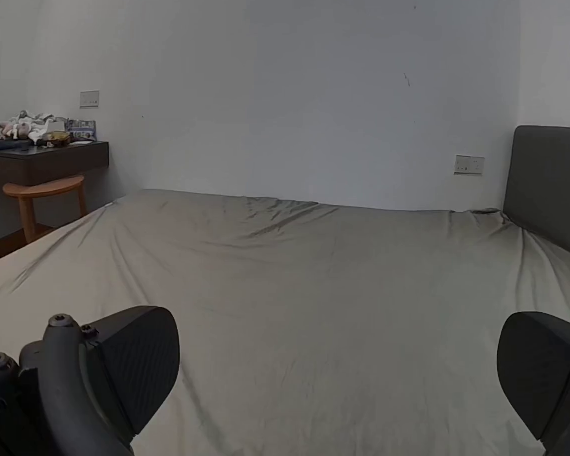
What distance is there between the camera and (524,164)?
3.363 feet

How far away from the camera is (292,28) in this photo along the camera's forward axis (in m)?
1.11

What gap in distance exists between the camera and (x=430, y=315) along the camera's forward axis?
58.3 centimetres

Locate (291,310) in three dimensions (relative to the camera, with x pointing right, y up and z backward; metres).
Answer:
(0.011, -0.186, -0.634)

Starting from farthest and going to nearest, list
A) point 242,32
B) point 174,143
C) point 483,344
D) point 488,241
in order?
point 174,143
point 242,32
point 488,241
point 483,344

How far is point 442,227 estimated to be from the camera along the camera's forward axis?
3.612 ft

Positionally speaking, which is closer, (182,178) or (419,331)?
(419,331)

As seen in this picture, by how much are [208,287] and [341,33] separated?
3.951 ft

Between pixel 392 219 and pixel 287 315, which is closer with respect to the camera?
pixel 287 315

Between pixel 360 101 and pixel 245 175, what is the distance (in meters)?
0.66

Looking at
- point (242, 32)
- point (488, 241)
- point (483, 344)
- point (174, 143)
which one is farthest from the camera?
point (174, 143)

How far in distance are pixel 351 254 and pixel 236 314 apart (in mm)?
433

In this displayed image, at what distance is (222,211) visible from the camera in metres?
1.22

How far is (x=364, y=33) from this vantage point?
107.5cm

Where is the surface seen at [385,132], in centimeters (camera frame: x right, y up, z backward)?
(47.1, 44.8, -123.2)

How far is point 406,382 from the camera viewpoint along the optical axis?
421 millimetres

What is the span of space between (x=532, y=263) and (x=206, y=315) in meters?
1.00

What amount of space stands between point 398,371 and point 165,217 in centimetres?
99.1

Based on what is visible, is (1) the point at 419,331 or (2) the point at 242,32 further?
(2) the point at 242,32

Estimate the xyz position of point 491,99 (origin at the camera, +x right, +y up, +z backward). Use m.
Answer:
(1.057, 0.632, -1.081)

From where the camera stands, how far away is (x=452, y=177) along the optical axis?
4.130 feet

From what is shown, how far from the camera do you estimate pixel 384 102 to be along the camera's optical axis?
1.18m

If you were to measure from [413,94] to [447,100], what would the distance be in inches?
7.41
